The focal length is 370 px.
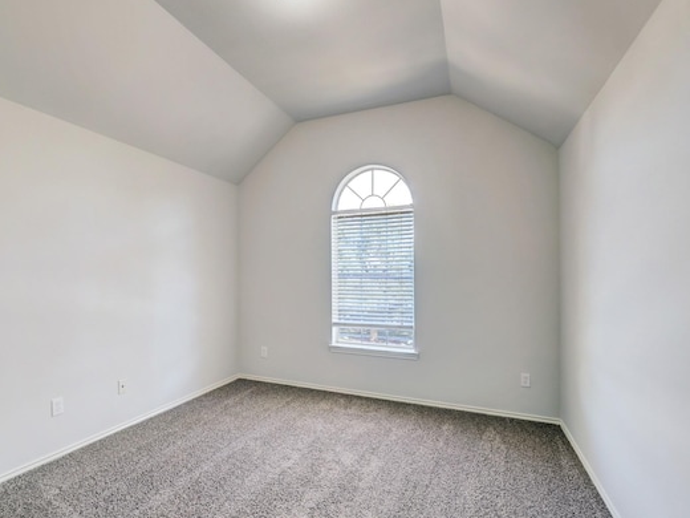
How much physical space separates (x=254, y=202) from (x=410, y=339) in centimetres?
235

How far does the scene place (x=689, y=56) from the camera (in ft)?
4.50

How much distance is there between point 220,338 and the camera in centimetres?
406

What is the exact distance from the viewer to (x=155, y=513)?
1.84 m

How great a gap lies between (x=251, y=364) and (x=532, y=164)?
3542 millimetres

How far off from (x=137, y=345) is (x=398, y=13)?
3.24 meters

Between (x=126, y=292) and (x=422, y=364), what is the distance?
2.76 metres

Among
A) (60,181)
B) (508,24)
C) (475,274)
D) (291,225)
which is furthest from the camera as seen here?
(291,225)

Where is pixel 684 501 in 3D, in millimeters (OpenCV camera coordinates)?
(1192, 860, 1371)

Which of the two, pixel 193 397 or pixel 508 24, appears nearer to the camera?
pixel 508 24

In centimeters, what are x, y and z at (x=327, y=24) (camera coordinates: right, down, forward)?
(-13, -155, 246)

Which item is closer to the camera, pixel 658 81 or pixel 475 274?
pixel 658 81

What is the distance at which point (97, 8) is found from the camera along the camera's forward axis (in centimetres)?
204

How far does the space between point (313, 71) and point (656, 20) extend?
2179 millimetres

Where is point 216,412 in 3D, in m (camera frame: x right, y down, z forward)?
(-1.18, 1.41, 3.24)

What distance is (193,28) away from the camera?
2.44 meters

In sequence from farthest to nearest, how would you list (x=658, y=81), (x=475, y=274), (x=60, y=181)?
(x=475, y=274), (x=60, y=181), (x=658, y=81)

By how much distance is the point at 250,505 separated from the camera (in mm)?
1956

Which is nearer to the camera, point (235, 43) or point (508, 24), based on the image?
point (508, 24)

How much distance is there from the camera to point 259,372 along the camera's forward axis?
13.8ft

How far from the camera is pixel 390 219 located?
3783mm

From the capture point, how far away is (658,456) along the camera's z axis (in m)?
1.55

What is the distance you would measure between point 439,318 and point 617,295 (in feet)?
5.39
